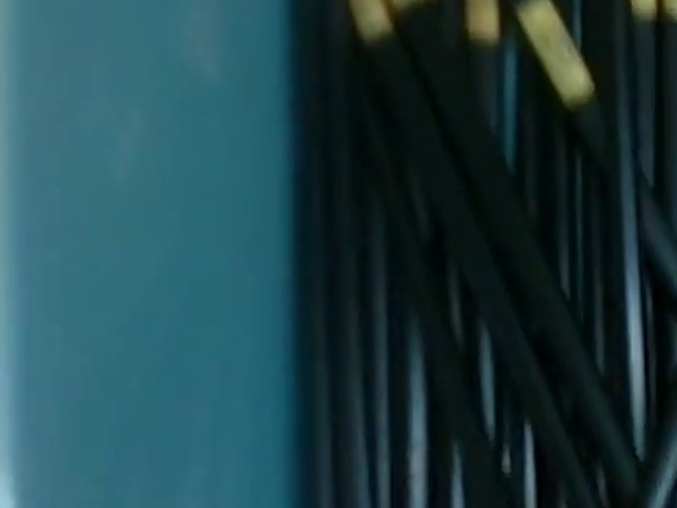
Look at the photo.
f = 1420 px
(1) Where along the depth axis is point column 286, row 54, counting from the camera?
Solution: ~266 millimeters
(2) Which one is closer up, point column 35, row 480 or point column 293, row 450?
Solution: point column 35, row 480
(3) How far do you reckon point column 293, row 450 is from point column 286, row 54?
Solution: ~73 millimeters
